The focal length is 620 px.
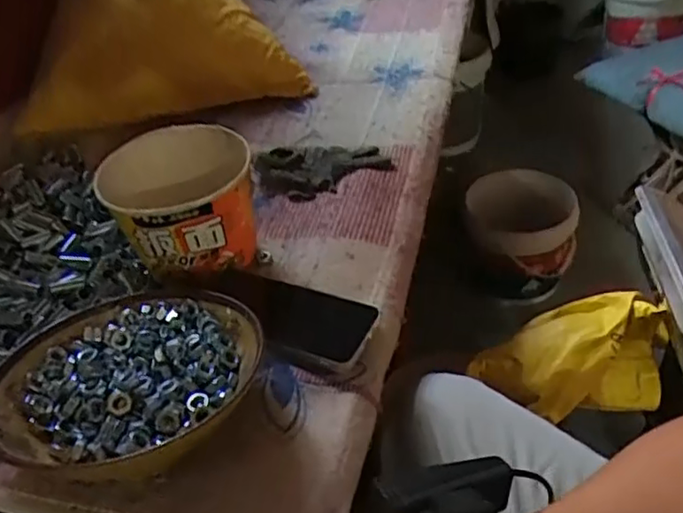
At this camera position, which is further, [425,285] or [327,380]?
[425,285]

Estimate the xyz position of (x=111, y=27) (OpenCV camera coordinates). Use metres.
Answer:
(-0.300, -0.299, 0.813)

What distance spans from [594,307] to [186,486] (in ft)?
1.850

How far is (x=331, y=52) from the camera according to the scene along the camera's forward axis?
1047 millimetres

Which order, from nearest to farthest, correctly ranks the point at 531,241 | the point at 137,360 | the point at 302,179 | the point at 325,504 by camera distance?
the point at 325,504 → the point at 137,360 → the point at 302,179 → the point at 531,241

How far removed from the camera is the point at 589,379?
734mm

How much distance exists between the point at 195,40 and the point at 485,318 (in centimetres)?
73.3

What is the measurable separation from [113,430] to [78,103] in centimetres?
61.0

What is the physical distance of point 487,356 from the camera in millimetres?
768

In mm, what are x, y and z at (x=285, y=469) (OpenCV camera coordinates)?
(-38, 145, 425)

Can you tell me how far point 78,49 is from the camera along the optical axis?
0.839 meters

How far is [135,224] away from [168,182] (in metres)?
0.111

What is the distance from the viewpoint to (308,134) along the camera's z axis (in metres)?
0.829

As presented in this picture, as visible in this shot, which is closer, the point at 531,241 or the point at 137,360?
the point at 137,360

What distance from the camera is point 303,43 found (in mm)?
1097

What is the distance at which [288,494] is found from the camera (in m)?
0.412

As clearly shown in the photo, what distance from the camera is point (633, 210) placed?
4.085 ft

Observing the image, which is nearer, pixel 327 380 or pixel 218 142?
pixel 327 380

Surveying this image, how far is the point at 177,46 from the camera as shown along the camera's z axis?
0.829 meters

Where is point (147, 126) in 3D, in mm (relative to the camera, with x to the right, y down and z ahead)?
(-265, -178, 849)

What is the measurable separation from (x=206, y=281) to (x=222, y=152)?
13.5cm

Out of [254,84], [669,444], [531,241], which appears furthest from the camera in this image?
[531,241]
